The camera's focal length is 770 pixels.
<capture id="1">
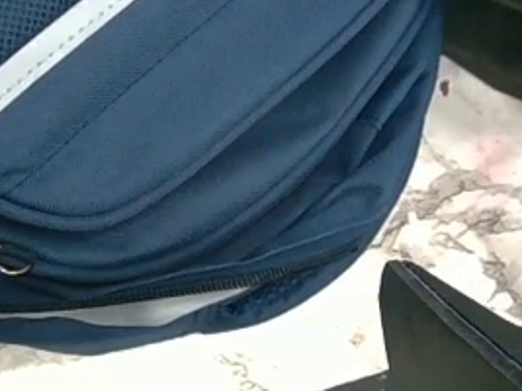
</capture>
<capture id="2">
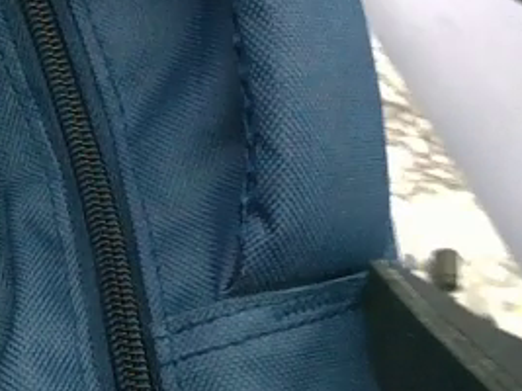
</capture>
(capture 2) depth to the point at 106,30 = 14.4 centimeters.
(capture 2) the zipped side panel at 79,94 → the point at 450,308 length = 7.5 centimeters.
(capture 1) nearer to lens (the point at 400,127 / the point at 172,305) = The point at 172,305.
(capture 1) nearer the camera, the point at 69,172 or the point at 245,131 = The point at 69,172.
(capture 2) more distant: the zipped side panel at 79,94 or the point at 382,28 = The point at 382,28.
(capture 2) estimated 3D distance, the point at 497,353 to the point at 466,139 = 89.1 centimeters.
